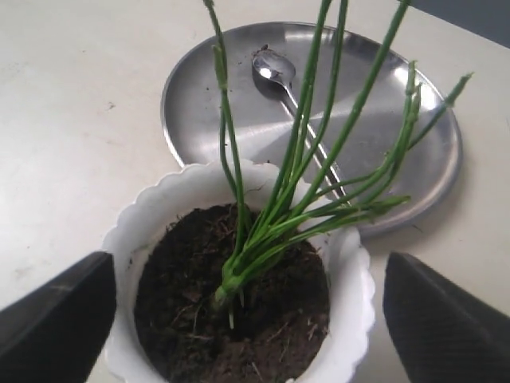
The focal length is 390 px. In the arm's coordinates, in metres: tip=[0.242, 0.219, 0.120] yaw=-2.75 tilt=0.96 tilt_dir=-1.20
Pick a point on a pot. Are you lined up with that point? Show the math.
Pot: pixel (201, 187)
Going straight down, the gripper lands at: (241, 342)
Error right in the picture ≈ -0.024 m
Error up in the picture ≈ 0.070 m
Picture right, in the arm's axes = (cos(yaw), sin(yaw)) = (cos(-2.75), sin(-2.75)) = (-0.924, -0.382)
Picture up, in the arm's axes = (-sin(yaw), cos(yaw)) = (0.382, -0.924)
Move = error right * picture right + error up * picture up = -0.024 * (-0.924, -0.382) + 0.070 * (0.382, -0.924) = (0.049, -0.056) m
New position = tip + move = (0.242, 0.219) + (0.049, -0.056) = (0.291, 0.163) m
Distance to move = sqrt(0.049^2 + (-0.056)^2) = 0.074 m
Lined up (within 0.02 m)? 0.074 >= 0.02, so no
